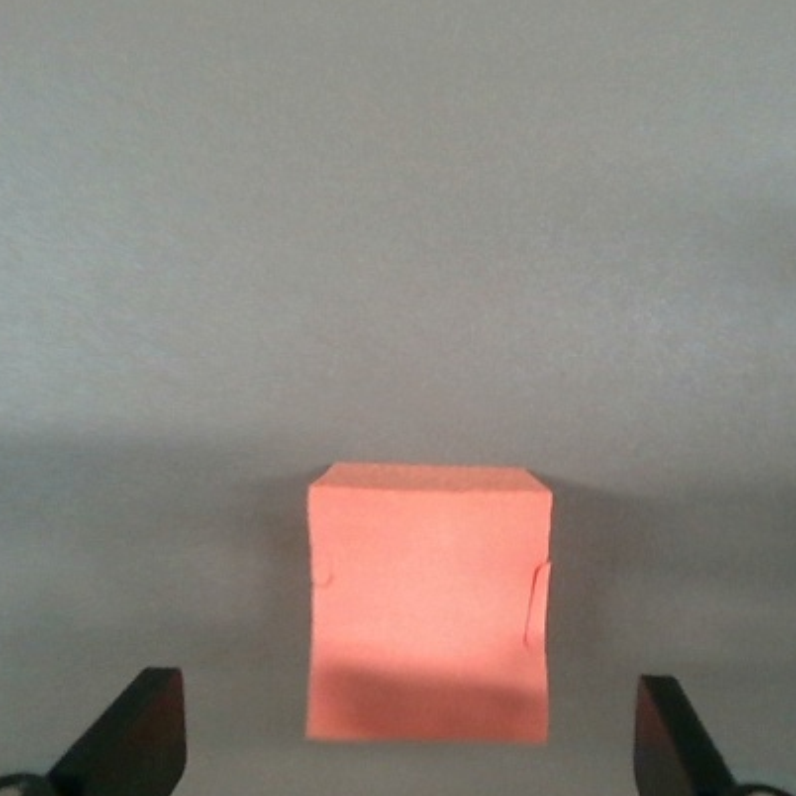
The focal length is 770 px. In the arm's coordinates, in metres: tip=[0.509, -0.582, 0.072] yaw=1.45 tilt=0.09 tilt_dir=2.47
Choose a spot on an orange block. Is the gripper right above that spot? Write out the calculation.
Orange block: pixel (428, 602)
Where the gripper would land: (412, 689)
Error right in the picture ~ 0.005 m
Error up in the picture ~ 0.020 m
Picture right, in the arm's axes = (cos(yaw), sin(yaw)) = (cos(1.45), sin(1.45)) = (0.121, 0.993)
Picture up, in the arm's axes = (-sin(yaw), cos(yaw)) = (-0.993, 0.121)
Move = error right * picture right + error up * picture up = 0.005 * (0.121, 0.993) + 0.020 * (-0.993, 0.121) = (-0.019, 0.007) m
New position = tip + move = (0.509, -0.582) + (-0.019, 0.007) = (0.490, -0.575) m
Distance to move = sqrt((-0.019)**2 + 0.007**2) = 0.02025 m
Lined up (within 0.02 m)? 0.02025 >= 0.02, so no
